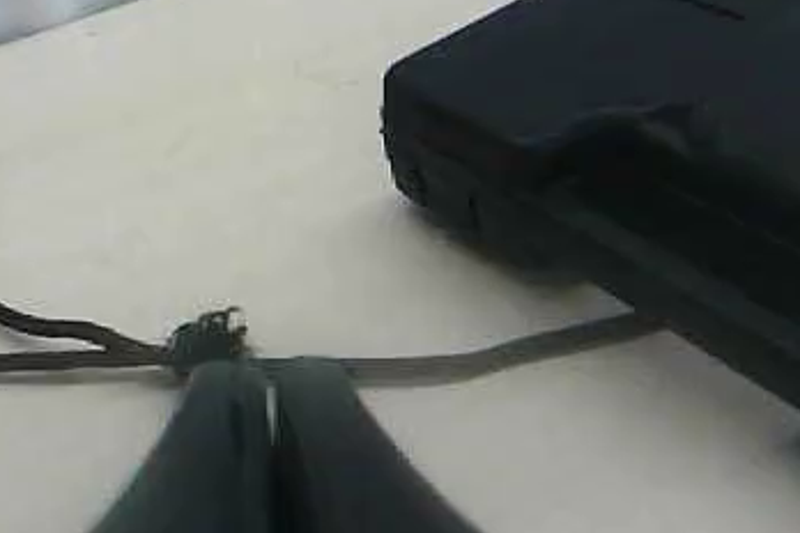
<question>Along the gripper's pointing direction, how far is the fingertip plane from the case at pixel (771, 109)? (Unit: centimetres) Number only.</question>
<answer>25</answer>
<question>Which way is the case at pixel (771, 109) from the fingertips, left or right, and how far? (Unit: centimetres)</question>
<answer>16 to the right</answer>
